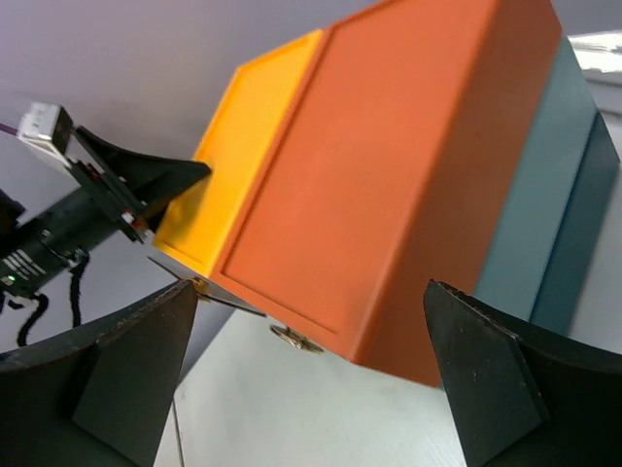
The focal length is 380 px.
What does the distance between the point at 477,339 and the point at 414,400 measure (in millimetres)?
316

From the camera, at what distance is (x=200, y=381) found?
2.151ft

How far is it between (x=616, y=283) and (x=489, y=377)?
28.6cm

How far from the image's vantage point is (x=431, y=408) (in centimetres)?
36.2

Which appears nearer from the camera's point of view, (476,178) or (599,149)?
(476,178)

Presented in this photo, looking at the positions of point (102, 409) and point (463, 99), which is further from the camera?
point (463, 99)

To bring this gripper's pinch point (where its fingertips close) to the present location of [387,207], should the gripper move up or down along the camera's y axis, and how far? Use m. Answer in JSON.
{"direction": "up", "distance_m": 0.032}

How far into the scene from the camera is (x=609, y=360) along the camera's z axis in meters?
0.069

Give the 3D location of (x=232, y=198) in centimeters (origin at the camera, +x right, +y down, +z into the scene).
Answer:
(-6.0, -2.7, 30.9)

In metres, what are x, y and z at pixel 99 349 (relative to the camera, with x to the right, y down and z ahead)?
(-0.045, 0.026, 0.083)

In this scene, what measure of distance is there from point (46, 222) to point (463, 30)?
356 millimetres

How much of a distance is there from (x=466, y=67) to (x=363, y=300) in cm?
12.2

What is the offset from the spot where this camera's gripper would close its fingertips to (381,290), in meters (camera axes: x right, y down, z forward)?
(0.032, 0.005, 0.019)

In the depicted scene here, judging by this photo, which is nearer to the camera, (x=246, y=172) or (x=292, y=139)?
(x=292, y=139)

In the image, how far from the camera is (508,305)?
0.242 meters

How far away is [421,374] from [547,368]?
132mm

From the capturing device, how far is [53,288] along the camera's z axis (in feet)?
1.897

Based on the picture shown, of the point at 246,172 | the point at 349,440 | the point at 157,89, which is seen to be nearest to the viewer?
the point at 246,172

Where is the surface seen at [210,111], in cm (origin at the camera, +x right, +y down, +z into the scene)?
(-13.8, -17.1, 54.2)

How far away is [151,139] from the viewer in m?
0.531

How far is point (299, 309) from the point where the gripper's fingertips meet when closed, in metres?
0.053

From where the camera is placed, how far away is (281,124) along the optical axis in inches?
11.68

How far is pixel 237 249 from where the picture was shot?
27.0 cm

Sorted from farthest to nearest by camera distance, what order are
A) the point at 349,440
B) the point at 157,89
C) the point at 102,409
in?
the point at 157,89
the point at 349,440
the point at 102,409

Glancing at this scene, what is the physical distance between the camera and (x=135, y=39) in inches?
18.54

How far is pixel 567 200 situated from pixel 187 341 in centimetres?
27.7

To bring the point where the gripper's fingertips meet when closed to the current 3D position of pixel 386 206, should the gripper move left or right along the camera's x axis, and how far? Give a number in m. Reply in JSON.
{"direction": "right", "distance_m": 0.038}
